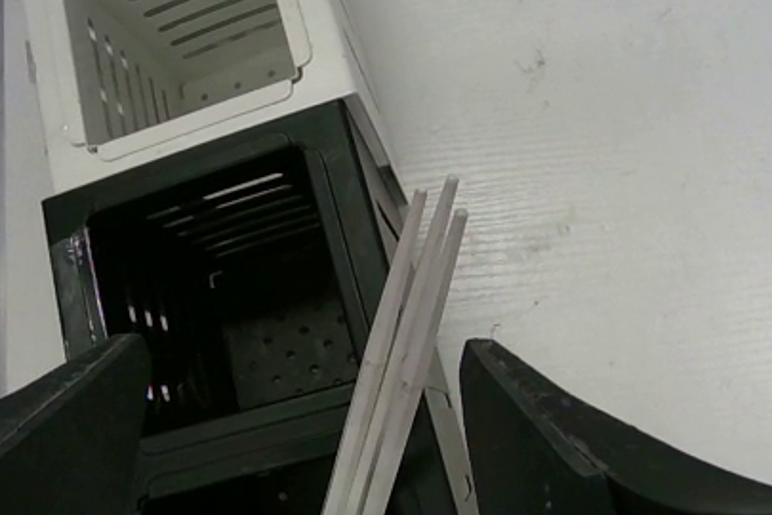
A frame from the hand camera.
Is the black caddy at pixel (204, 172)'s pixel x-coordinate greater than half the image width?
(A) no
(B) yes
A
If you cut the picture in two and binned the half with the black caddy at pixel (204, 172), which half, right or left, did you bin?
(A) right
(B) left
B
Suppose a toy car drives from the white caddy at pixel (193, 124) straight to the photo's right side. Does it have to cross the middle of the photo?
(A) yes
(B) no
A
